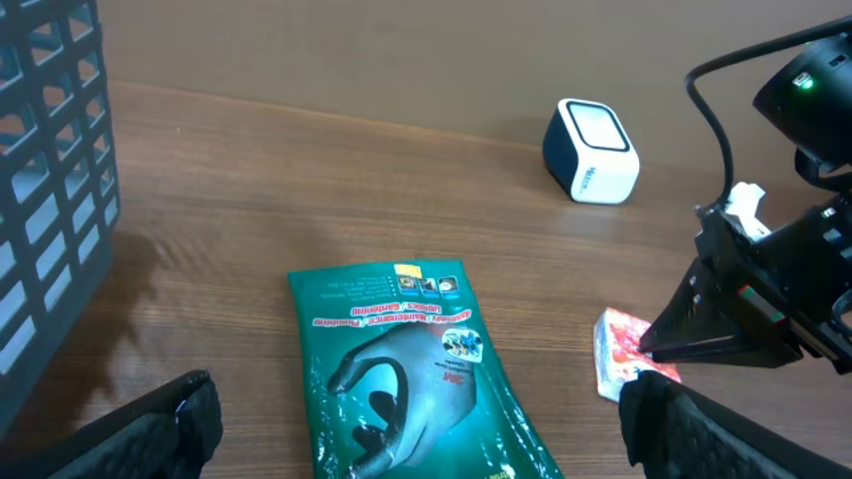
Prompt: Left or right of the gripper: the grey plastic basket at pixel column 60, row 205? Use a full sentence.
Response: Measured against the claw, the grey plastic basket at pixel column 60, row 205 lies left.

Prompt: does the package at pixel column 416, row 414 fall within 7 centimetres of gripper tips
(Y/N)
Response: N

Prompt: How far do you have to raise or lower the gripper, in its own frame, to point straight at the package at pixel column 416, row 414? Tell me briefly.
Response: You'd move 125 millimetres down.

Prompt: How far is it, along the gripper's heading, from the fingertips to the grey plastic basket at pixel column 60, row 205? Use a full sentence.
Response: For the fingertips to be even with the grey plastic basket at pixel column 60, row 205, the arm must advance 144 millimetres.

